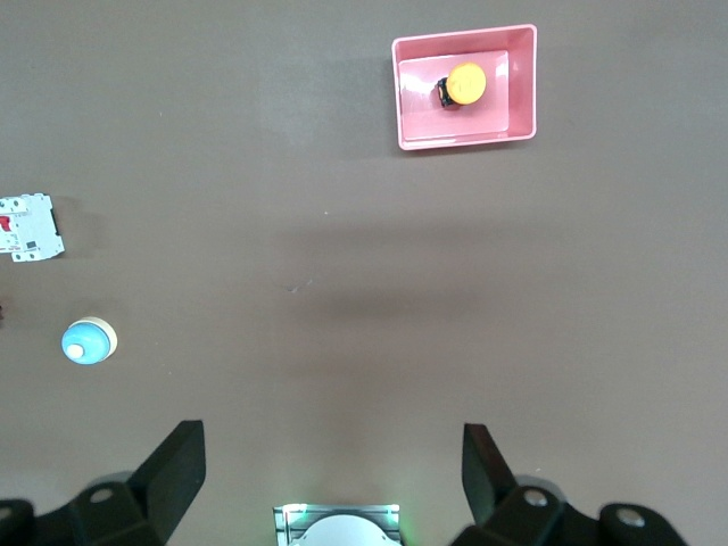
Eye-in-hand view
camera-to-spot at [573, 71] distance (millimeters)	507
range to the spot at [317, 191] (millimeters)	549
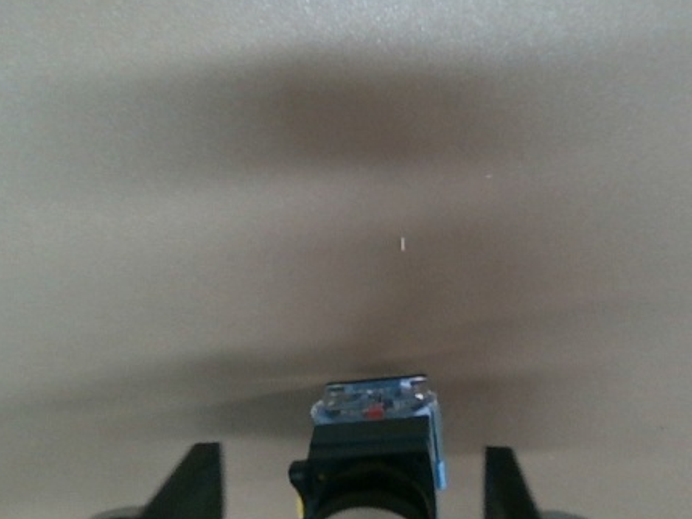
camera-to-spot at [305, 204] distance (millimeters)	174
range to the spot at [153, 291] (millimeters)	186
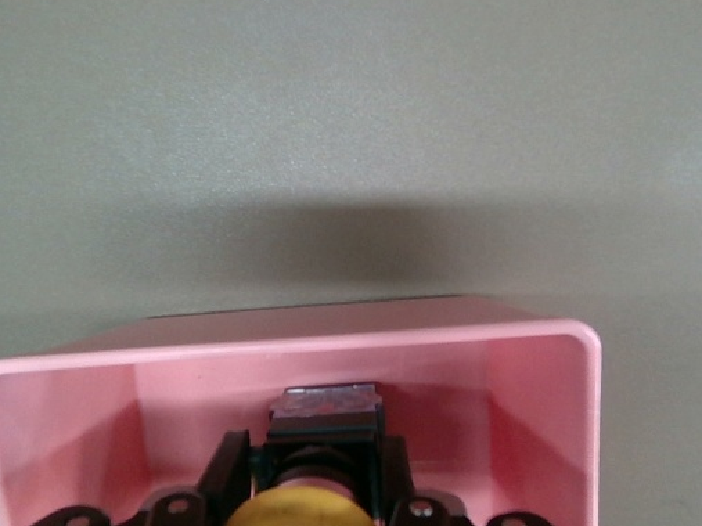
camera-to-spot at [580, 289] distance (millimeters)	192
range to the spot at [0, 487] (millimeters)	120
